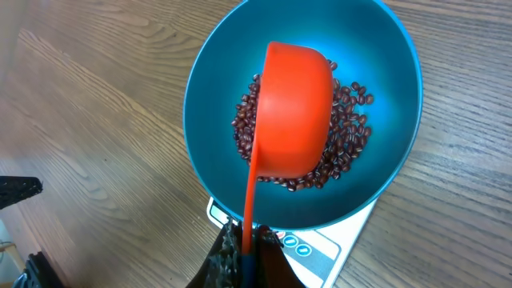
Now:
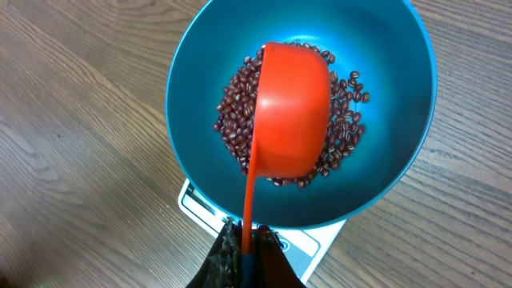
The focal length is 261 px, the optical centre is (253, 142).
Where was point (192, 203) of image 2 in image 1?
[220, 214]
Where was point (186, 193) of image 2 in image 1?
[213, 204]
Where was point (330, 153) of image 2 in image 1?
[339, 156]
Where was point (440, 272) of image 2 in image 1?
[473, 274]
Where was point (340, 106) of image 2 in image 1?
[344, 110]
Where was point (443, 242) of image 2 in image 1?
[473, 241]
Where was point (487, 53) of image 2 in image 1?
[500, 39]
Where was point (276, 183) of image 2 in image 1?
[290, 189]
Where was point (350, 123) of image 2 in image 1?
[357, 126]
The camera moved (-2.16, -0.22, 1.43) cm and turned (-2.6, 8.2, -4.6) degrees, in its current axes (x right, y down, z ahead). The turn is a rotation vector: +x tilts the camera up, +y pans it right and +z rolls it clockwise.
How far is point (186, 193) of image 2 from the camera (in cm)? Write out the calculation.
In image 1: (213, 204)
Lens distortion: small
Without the rotation = (213, 204) rotated by (2.6, -8.2, 4.6) degrees = (170, 189)
Parallax in x = 170 - 186 = -16 px
Pixels from centre = 170 - 253 = -83 px
Depth = (focal length × move right - pixels from centre × move ahead) / parallax = (261 × (-2.16) - (-83) × 1.43) / (-16) = (-563.76 - (-118.69)) / (-16) = -445.07 / (-16) = 27.8 cm
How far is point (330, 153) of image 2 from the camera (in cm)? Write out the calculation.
In image 1: (339, 156)
Lens distortion: small
Without the rotation = (339, 156) rotated by (2.6, -8.2, 4.6) degrees = (298, 149)
Parallax in x = 298 - 330 = -32 px
Pixels from centre = 298 - 253 = 45 px
Depth = (focal length × move right - pixels from centre × move ahead) / parallax = (261 × (-2.16) - 45 × 1.43) / (-32) = (-563.76 - 64.35) / (-32) = -628.11 / (-32) = 19.6 cm
